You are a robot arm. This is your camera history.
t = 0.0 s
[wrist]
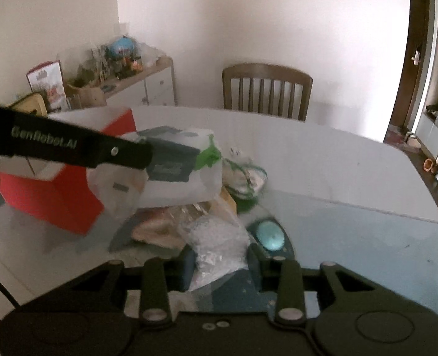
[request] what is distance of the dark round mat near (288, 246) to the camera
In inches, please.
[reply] The dark round mat near (288, 246) sits about 10.7 inches away.
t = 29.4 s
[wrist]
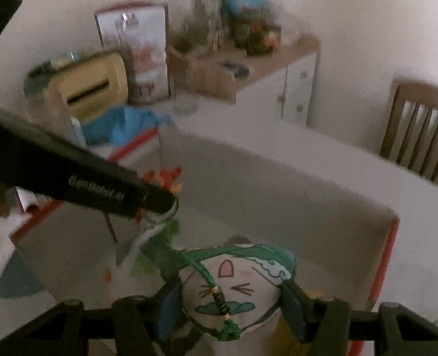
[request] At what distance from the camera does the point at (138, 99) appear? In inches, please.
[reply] Maybe 24.5 inches.
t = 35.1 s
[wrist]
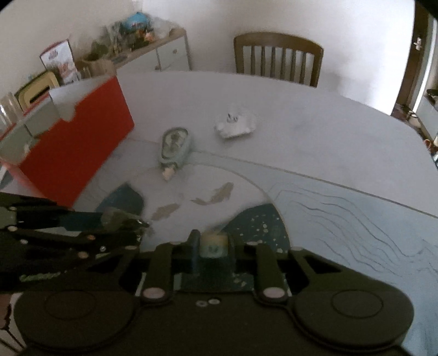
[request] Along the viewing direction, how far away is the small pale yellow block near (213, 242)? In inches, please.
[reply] Somewhere near 4.9 inches.
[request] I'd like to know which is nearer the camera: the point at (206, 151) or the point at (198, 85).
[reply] The point at (206, 151) is nearer.
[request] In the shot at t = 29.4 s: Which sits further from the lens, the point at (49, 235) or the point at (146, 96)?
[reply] The more distant is the point at (146, 96).
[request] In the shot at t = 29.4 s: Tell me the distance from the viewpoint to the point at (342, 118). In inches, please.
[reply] About 43.8 inches.
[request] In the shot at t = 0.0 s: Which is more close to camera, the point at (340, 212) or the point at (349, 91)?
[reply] The point at (340, 212) is closest.
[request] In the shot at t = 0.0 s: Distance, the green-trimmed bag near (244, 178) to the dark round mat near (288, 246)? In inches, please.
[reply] Around 4.3 inches.
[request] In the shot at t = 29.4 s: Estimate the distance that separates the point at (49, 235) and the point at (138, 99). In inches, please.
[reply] My estimate is 17.3 inches.
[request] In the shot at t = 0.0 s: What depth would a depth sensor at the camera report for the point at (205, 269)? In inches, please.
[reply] The point at (205, 269) sits about 4.8 inches away.
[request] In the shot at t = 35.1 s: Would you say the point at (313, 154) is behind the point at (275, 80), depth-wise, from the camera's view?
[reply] No
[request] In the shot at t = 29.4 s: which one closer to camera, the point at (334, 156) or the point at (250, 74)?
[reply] Should be the point at (334, 156).
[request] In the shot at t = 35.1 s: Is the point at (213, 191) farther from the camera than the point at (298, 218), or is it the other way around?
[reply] The point at (213, 191) is farther.
